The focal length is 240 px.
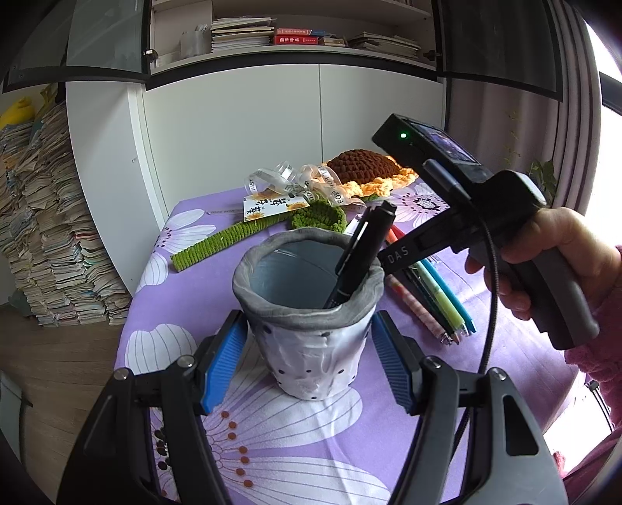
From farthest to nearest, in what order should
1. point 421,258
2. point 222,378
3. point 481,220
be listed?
point 421,258, point 481,220, point 222,378

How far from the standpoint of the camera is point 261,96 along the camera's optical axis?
54.5 cm

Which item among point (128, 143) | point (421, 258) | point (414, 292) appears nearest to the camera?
point (421, 258)

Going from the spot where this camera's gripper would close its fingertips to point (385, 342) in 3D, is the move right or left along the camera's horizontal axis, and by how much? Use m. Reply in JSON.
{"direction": "right", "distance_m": 0.032}

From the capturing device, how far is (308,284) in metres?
0.139

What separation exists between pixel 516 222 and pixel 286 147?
668 millimetres

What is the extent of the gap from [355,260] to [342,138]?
0.697m

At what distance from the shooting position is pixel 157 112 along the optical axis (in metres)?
0.466

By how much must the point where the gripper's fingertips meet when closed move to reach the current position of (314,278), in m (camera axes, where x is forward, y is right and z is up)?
(0.007, 0.002, 0.021)

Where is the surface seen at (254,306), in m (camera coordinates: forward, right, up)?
(0.093, -0.023, -0.021)

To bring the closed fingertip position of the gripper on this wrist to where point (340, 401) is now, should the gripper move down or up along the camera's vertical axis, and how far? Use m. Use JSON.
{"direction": "down", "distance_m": 0.068}

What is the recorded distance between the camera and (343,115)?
646mm

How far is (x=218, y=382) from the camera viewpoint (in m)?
0.076

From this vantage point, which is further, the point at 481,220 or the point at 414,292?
the point at 414,292

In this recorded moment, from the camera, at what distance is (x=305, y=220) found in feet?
1.078

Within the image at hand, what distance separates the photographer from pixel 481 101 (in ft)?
1.896

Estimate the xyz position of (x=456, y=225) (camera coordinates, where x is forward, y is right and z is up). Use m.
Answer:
(0.109, 0.077, 0.015)

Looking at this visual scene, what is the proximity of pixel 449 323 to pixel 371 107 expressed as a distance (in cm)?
71.7

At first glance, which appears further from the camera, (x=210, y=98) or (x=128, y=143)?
(x=210, y=98)

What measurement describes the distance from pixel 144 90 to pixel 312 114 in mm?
511

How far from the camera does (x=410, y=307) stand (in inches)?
8.15

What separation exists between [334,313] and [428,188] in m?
0.473

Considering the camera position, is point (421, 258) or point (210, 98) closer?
point (421, 258)

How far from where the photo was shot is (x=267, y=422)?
130 mm

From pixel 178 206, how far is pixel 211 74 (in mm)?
385

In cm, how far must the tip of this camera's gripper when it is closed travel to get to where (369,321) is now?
3.6

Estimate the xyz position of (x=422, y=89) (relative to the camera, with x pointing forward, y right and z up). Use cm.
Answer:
(64.7, 40.2, 60.0)
